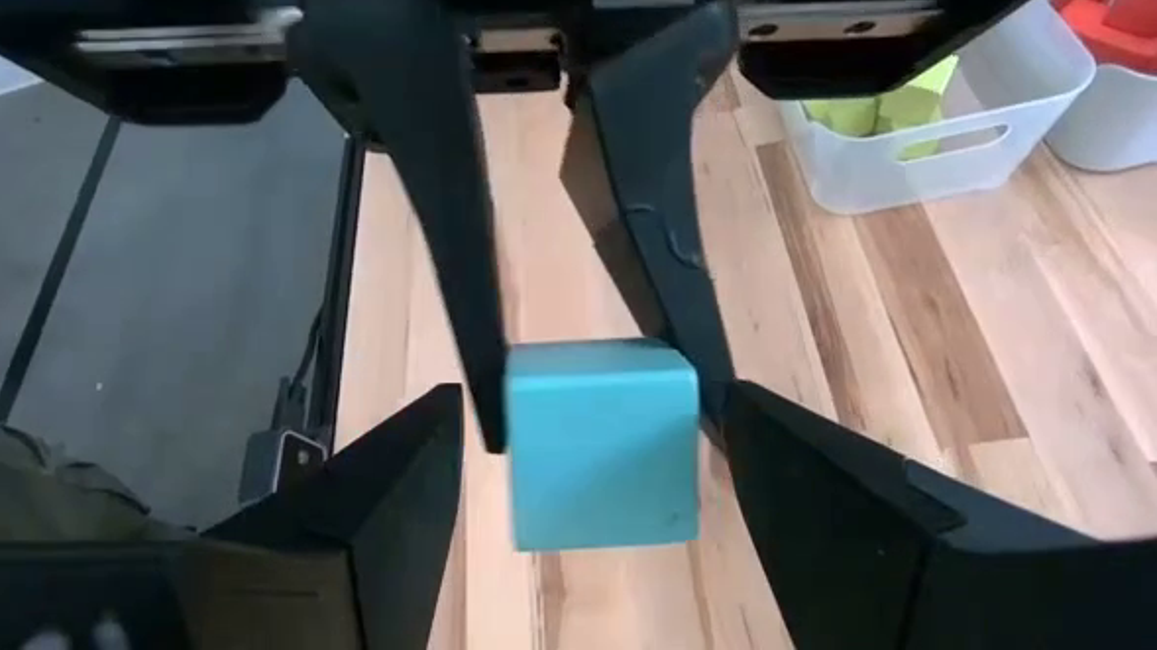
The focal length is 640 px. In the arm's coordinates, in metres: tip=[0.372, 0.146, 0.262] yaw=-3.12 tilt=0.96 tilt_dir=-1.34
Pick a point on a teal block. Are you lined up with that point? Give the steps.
Teal block: pixel (600, 393)
Where the gripper would land if lowered vertically: (614, 426)
Gap right in the picture ≈ -0.002 m
Gap up in the picture ≈ 0.005 m
Picture right, in the arm's axes = (cos(yaw), sin(yaw)) = (cos(-3.12), sin(-3.12)) = (-1.000, -0.022)
Picture up, in the arm's axes = (-sin(yaw), cos(yaw)) = (0.022, -1.000)
Move = gap right × picture right + gap up × picture up = -0.002 × (-1.000, -0.022) + 0.005 × (0.022, -1.000) = (0.002, -0.005) m
Target = tip + move = (0.372, 0.146) + (0.002, -0.005) = (0.374, 0.141) m
Distance to move = √(0.002² + (-0.005)²) = 0.005 m
Lined up (within 0.02 m)? 0.005 < 0.02, so yes
